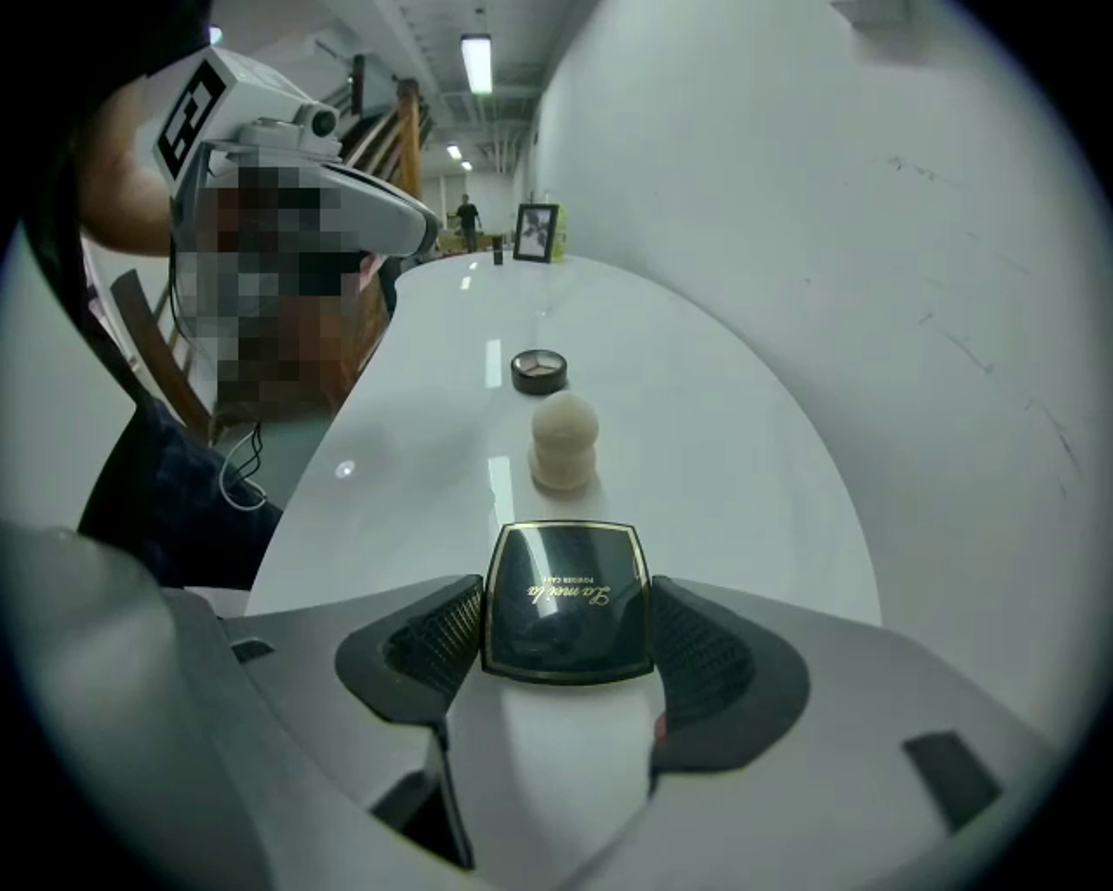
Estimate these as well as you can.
1. How wide do my fingers need to spread to hold the small round dark-rimmed pot located at (539, 369) in centimeters? No need to be exact. Answer in JSON.
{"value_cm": 5}
2. Can you see whether the small round dark-rimmed pot located at (539, 369) or the beige egg-shaped sponge located at (562, 439) is farther from the camera? Answer in JSON.
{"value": "small round dark-rimmed pot"}
